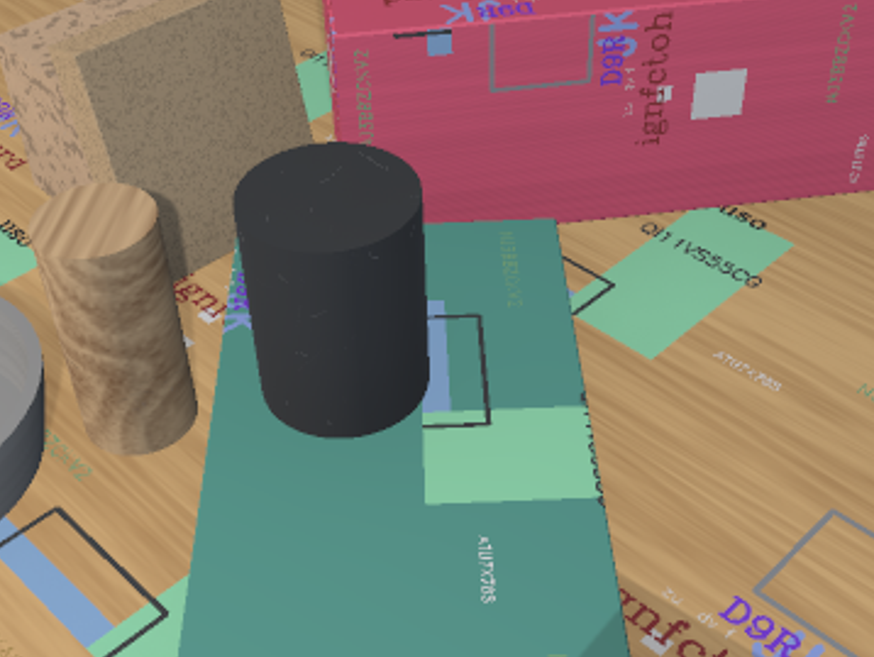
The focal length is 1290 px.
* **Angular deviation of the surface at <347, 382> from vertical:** 0 deg
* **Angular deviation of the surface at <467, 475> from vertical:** 90 deg
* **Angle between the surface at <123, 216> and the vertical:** 90 deg
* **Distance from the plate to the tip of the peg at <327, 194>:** 0.059 m
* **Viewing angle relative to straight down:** 49 deg
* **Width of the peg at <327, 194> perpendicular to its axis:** 0.045 m
